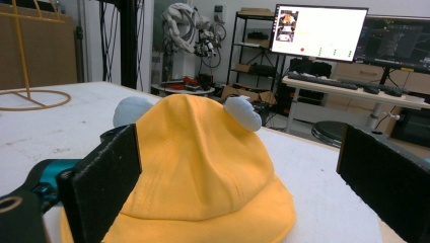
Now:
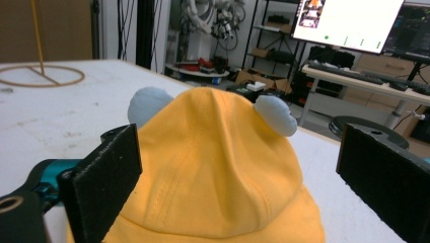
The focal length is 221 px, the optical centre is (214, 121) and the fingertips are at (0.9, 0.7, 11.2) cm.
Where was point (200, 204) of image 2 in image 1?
[180, 192]
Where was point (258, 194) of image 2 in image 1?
[230, 180]
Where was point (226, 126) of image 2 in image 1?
[200, 124]
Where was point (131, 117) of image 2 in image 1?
[116, 124]
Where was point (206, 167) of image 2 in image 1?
[184, 161]
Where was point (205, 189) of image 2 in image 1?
[183, 179]
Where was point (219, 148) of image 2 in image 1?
[195, 145]
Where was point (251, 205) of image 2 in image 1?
[224, 189]
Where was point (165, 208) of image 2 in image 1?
[149, 197]
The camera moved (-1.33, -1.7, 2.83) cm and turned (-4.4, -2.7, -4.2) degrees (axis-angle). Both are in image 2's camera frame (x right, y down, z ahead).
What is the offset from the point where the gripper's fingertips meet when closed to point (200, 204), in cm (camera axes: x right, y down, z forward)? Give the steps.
Match in image 1: (180, 192)
Lens distortion: small
Corrected for the turn = (180, 192) rotated by (4.4, 2.7, 4.2) degrees = (187, 171)
Shift in y = 171 - 204 = -33 px
Pixels from centre = 171 - 121 = 50 px
Depth = (focal length · move down - pixels from centre · move ahead) / shift = (221 · (-1.7) - 50 · 2.83) / (-33) = (-375.7 - 141.5) / (-33) = -517.2 / (-33) = 15.7 cm
Right of the camera = (x - centre x) · depth / focal length = (200 - 214) · 15.7 / 221 = -1.0 cm
Down from the camera = (y - centre y) · depth / focal length = (204 - 121) · 15.7 / 221 = 5.9 cm
Offset = (right, down, depth) - fingertips = (-1.0, 5.9, 15.7) - (0.9, 0.7, 11.2) = (-1.9, 5.2, 4.5) cm
Between the fingers? no
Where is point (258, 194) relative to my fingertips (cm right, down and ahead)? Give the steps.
Match in image 1: (230, 180)
Lens distortion: small
Corrected for the turn = (230, 180) rotated by (4.4, 2.7, 4.2) degrees = (236, 164)
Shift in y = 164 - 194 = -30 px
Pixels from centre = 164 - 121 = 43 px
Depth = (focal length · move down - pixels from centre · move ahead) / shift = (221 · (-1.7) - 43 · 2.83) / (-30) = (-375.7 - 121.69) / (-30) = -497.39 / (-30) = 16.6 cm
Right of the camera = (x - centre x) · depth / focal length = (258 - 214) · 16.6 / 221 = 3.3 cm
Down from the camera = (y - centre y) · depth / focal length = (194 - 121) · 16.6 / 221 = 5.5 cm
Offset = (right, down, depth) - fingertips = (3.3, 5.5, 16.6) - (0.9, 0.7, 11.2) = (2.4, 4.8, 5.4) cm
Between the fingers? no
